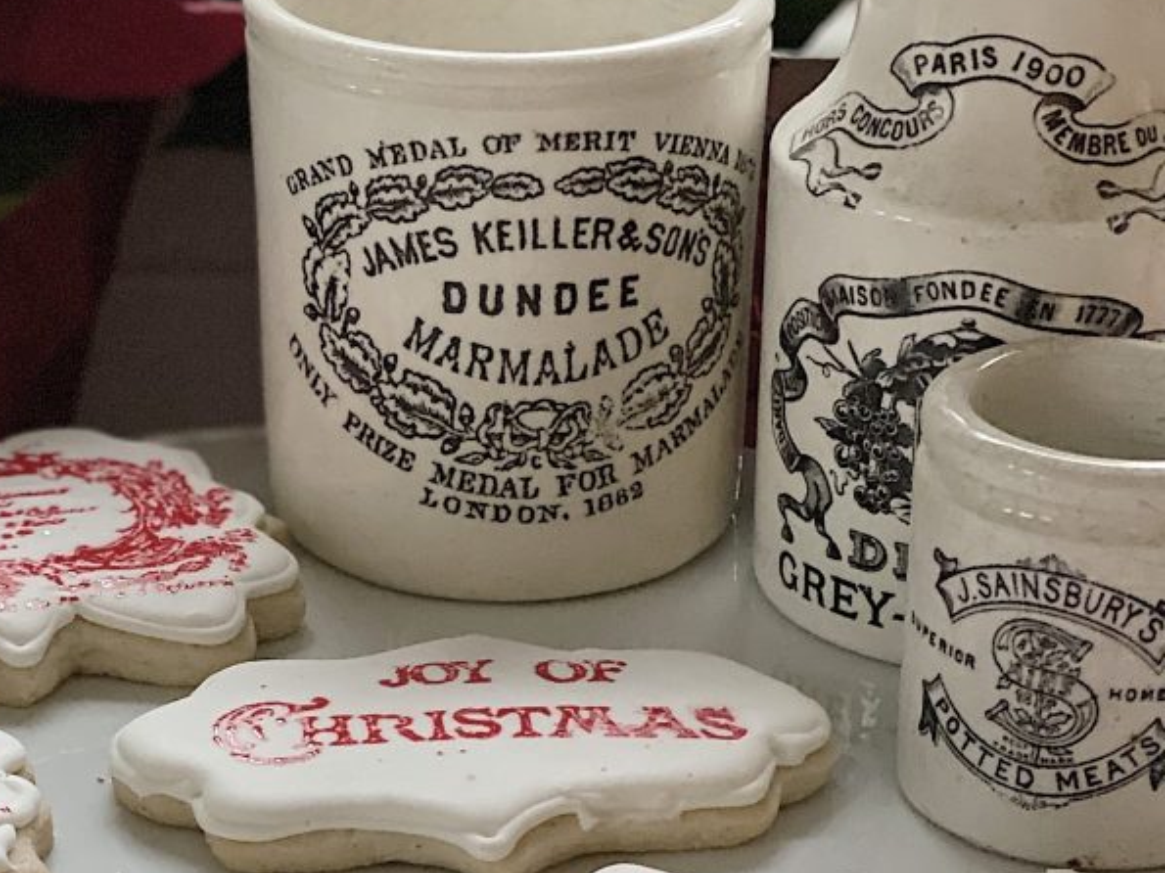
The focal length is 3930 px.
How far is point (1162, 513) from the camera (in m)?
0.562
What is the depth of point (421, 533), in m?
0.660
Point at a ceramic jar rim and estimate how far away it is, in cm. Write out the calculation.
Pixel: (517, 63)
Opposite edges: (249, 14), (770, 14)
Apparent size = 770 - 249 = 521 px
Real size ≈ 8.3 cm
Depth = focal length · real size / apparent size = 3930 · 8.3 / 521 = 62.6 cm
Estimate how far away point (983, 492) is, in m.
0.574
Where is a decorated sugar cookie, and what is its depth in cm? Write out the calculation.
Pixel: (472, 754)
Opposite edges: (110, 766), (827, 742)
Apparent size = √((827 - 110)² + (766 - 742)²) = 717 px
Real size ≈ 11.0 cm
Depth = focal length · real size / apparent size = 3930 · 11.0 / 717 = 60.3 cm
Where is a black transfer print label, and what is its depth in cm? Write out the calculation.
Pixel: (525, 308)
Opposite edges: (294, 335), (743, 288)
Apparent size = √((743 - 294)² + (335 - 288)²) = 451 px
Real size ≈ 7.4 cm
Depth = focal length · real size / apparent size = 3930 · 7.4 / 451 = 64.5 cm
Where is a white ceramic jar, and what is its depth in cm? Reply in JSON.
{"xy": [504, 247], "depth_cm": 63.0}
